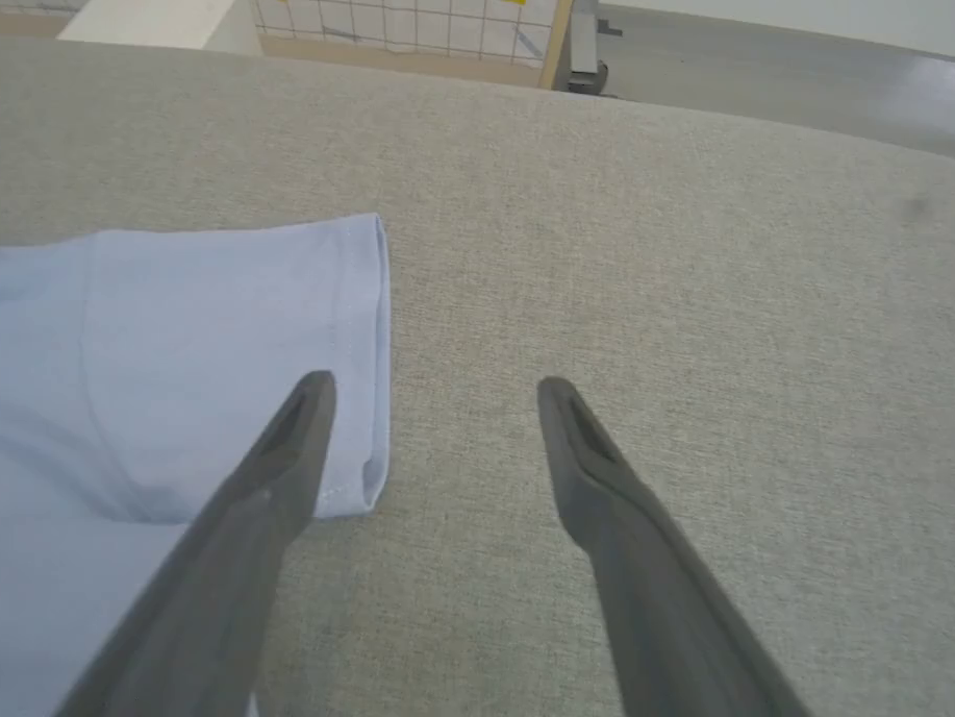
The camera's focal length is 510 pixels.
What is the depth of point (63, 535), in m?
0.155
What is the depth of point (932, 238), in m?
0.257
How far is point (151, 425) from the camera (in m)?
0.191
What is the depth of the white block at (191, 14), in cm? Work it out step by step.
Physical size: about 24.9 cm
Opposite edges: (84, 5), (253, 20)
Size in the image = sqrt((253 - 84)^2 + (20 - 5)^2) = 170 px
Depth = focal length * physical size / size in the image = 510 * 24.9 / 170 = 74.7 cm
